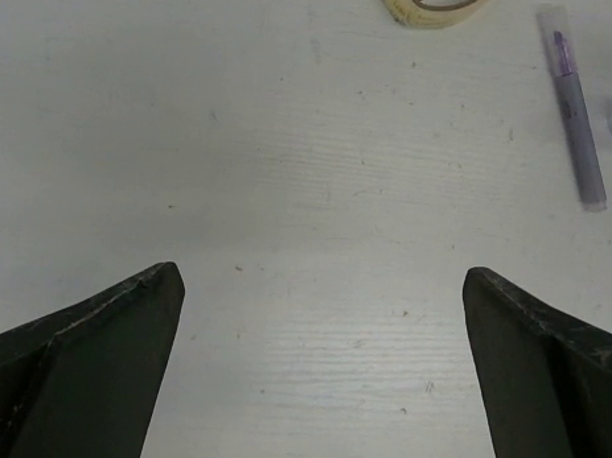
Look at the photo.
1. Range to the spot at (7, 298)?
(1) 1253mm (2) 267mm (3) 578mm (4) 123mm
(2)
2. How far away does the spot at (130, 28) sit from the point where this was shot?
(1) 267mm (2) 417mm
(1)
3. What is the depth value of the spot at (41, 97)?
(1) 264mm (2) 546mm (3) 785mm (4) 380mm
(1)
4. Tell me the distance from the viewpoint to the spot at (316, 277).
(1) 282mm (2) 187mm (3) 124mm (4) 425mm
(1)
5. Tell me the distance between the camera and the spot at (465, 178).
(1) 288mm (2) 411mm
(1)
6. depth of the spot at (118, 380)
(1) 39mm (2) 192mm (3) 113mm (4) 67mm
(3)
